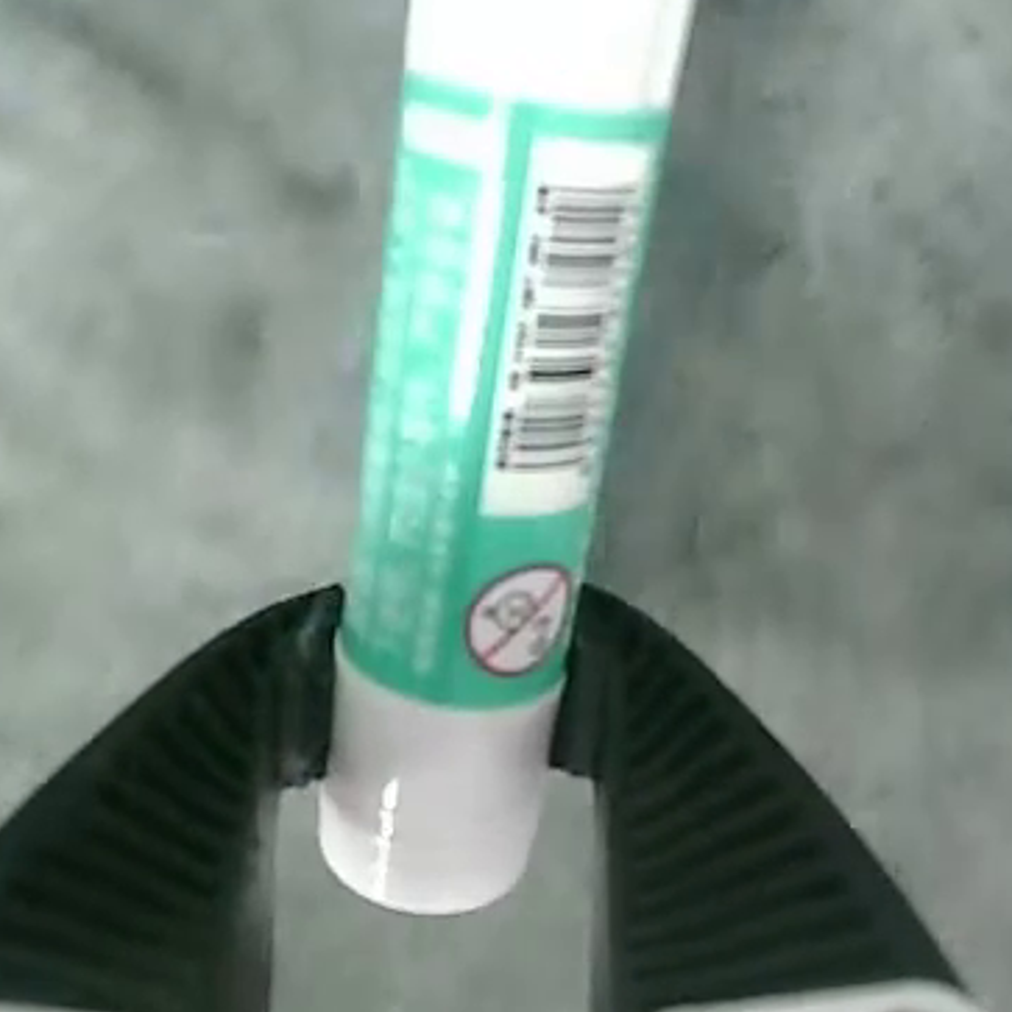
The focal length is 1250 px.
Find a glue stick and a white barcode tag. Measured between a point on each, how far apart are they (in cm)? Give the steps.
Glue stick: at (545, 6), depth ≈ 8.7 cm
White barcode tag: at (584, 188), depth ≈ 9.2 cm
Offset in the image plane ≈ 1.2 cm
Depth offset = 9.2 − 8.7 = 0.5 cm
Total distance = √(offset in the image plane² + depth offset²) = √(1.2² + 0.5²) = 1.3 cm
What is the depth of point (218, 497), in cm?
13.9
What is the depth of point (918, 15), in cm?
11.5
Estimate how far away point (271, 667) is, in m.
0.113
